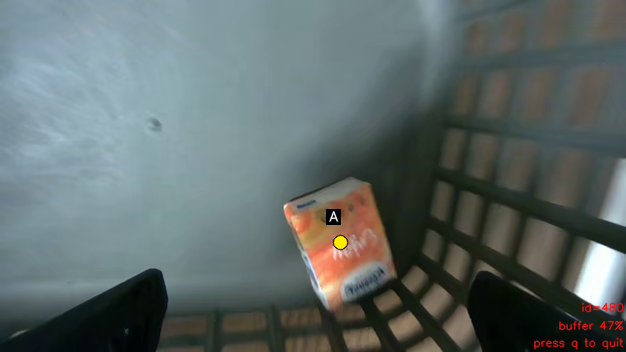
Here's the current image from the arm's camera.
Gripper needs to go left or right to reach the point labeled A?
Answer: Right
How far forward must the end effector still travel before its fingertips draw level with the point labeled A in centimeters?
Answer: 7.9cm
